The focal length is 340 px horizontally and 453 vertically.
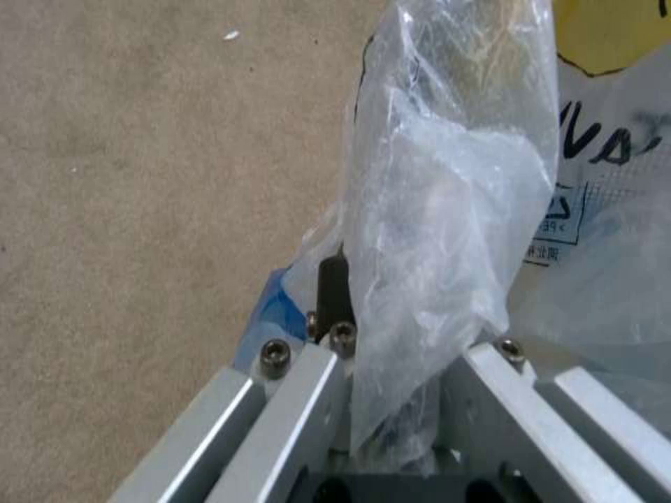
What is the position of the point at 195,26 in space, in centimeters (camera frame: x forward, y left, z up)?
(58.2, 24.1, 29.6)

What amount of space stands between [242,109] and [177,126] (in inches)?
3.93

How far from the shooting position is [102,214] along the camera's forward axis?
0.447 metres

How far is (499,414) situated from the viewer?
7.4cm

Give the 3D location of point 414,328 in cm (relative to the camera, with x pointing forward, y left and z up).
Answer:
(8.6, -2.0, -1.4)

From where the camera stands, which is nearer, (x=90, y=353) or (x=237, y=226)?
(x=90, y=353)

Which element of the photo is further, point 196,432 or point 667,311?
point 667,311

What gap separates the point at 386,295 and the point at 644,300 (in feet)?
0.610

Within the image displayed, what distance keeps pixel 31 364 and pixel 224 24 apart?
0.472m

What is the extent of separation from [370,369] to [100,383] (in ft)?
1.356

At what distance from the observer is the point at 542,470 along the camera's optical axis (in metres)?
0.063

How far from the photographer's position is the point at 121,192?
46.2 centimetres

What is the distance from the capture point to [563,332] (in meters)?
0.211

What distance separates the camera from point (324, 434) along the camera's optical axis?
0.083 meters

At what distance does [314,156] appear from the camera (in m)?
0.536

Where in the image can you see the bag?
(447, 210)

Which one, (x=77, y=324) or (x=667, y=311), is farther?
(x=77, y=324)

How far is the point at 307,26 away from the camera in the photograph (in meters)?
0.623
